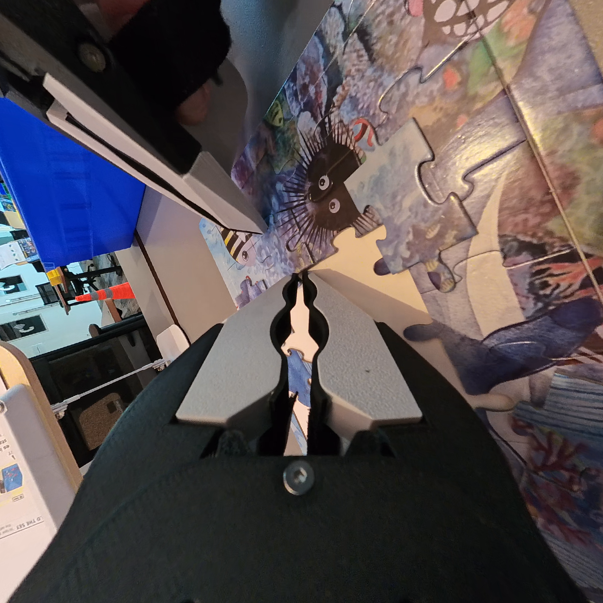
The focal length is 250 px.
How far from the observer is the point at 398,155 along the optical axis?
0.098 meters

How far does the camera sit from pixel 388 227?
0.110 metres

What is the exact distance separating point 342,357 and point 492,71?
9.6 centimetres

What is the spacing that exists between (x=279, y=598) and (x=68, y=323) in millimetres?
6763

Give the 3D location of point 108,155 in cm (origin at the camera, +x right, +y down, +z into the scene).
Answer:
(-9.1, -6.9, 11.9)

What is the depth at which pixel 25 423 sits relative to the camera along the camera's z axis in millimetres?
256

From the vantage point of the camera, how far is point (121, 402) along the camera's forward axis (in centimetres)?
110.9

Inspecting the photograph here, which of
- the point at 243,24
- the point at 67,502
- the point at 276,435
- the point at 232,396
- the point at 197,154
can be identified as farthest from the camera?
the point at 67,502

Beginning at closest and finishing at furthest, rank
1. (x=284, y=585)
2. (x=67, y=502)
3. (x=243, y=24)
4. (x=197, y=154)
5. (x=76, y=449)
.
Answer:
(x=284, y=585)
(x=197, y=154)
(x=243, y=24)
(x=67, y=502)
(x=76, y=449)

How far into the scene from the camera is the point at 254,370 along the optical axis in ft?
0.250

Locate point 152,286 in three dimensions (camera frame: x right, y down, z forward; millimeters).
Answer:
(-225, -23, 383)

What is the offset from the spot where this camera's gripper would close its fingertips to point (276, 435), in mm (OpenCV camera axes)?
(-23, 134, 73)

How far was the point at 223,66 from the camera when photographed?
0.107m

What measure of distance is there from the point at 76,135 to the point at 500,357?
0.201 m

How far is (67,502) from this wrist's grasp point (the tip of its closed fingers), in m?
0.346

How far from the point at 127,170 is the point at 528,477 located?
22.8 cm

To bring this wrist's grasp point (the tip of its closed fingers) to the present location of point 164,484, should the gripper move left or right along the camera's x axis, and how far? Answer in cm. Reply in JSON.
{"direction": "left", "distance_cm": 2.6}

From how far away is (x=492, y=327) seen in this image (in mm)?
95

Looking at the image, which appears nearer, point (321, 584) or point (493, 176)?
point (321, 584)

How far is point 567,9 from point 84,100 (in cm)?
13.1

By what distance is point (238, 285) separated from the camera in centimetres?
21.1

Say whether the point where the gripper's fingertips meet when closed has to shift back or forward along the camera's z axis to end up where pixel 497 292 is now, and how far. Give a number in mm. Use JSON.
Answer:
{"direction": "back", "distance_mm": 61}

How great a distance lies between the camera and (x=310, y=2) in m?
0.103

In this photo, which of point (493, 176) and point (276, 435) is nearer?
point (493, 176)

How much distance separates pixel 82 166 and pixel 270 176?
0.179 m

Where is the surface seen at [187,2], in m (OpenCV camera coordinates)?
(-0.035, -0.093, 0.079)
